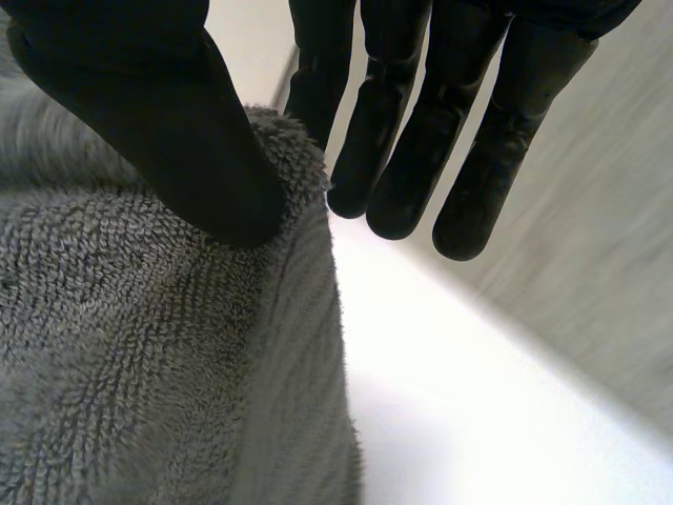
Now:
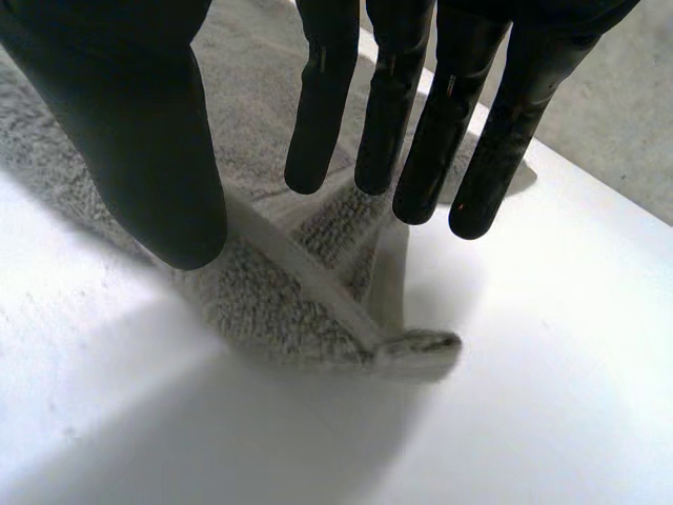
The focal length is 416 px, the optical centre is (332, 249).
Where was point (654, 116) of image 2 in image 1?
out of view
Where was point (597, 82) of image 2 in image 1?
out of view
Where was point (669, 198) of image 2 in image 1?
out of view
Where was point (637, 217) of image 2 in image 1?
out of view
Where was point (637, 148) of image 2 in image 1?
out of view
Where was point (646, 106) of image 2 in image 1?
out of view
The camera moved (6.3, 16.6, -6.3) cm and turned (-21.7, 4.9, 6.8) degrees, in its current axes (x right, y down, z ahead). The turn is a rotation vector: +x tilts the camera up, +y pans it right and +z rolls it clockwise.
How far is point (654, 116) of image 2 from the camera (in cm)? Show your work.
Same point in image 1: out of view, so can't triangulate
Estimated depth ~ 47.9 cm
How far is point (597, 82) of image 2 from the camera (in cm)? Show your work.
Same point in image 1: out of view, so can't triangulate
Estimated depth ~ 50.0 cm
